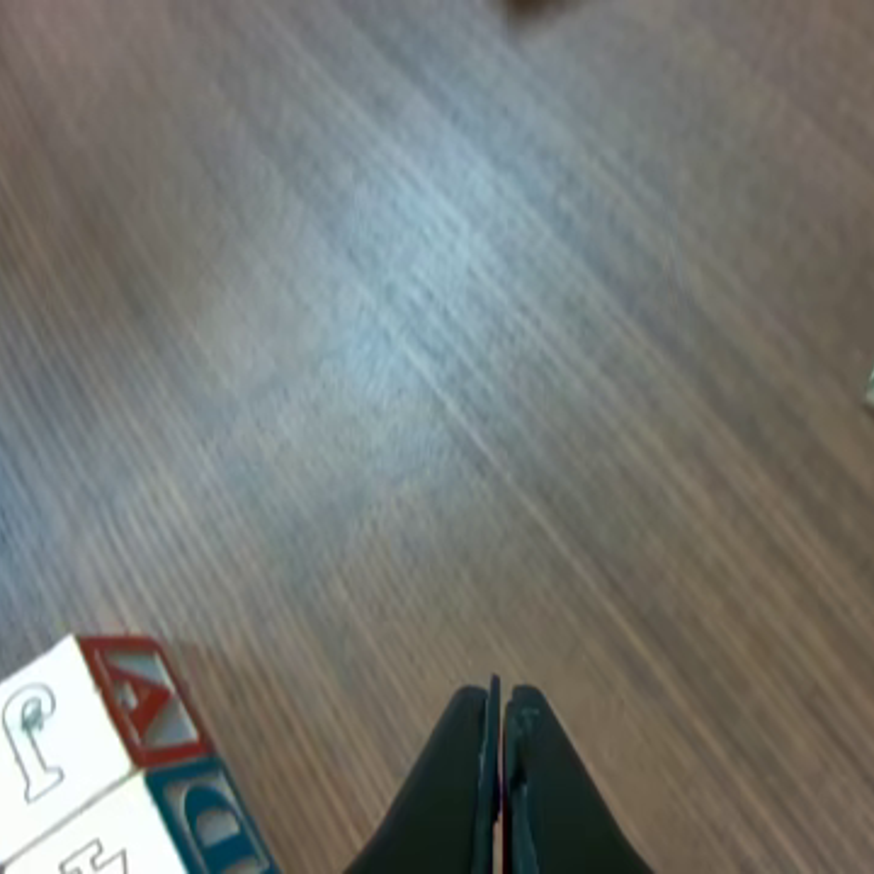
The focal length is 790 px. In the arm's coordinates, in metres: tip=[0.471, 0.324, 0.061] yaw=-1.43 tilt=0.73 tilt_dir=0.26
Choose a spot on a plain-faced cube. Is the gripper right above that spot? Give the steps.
Plain-faced cube: pixel (88, 717)
Going straight down, the gripper lands at: (534, 702)
Offset right in the image ≈ -0.081 m
Offset up in the image ≈ -0.003 m
Image right, in the arm's axes = (cos(yaw), sin(yaw)) = (cos(-1.43), sin(-1.43)) = (0.140, -0.990)
Image up, in the arm's axes = (-sin(yaw), cos(yaw)) = (0.990, 0.140)
Move = offset right · image right + offset up · image up = -0.081 · (0.140, -0.990) + (-0.003) · (0.990, 0.140) = (-0.014, 0.080) m
Target = tip + move = (0.471, 0.324) + (-0.014, 0.080) = (0.457, 0.404) m
Length of the move = √((-0.014)² + 0.080²) = 0.081 m
Lined up (within 0.02 m)? 0.081 ≥ 0.02, so no
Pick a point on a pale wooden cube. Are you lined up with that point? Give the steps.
Pale wooden cube: pixel (171, 826)
Going straight down, the gripper lands at: (534, 702)
Offset right in the image ≈ -0.063 m
Offset up in the image ≈ -0.020 m
Image right, in the arm's axes = (cos(yaw), sin(yaw)) = (cos(-1.43), sin(-1.43)) = (0.140, -0.990)
Image up, in the arm's axes = (-sin(yaw), cos(yaw)) = (0.990, 0.140)
Move = offset right · image right + offset up · image up = -0.063 · (0.140, -0.990) + (-0.020) · (0.990, 0.140) = (-0.029, 0.060) m
Target = tip + move = (0.471, 0.324) + (-0.029, 0.060) = (0.442, 0.384) m
Length of the move = √((-0.029)² + 0.060²) = 0.067 m
Lined up (within 0.02 m)? 0.067 ≥ 0.02, so no
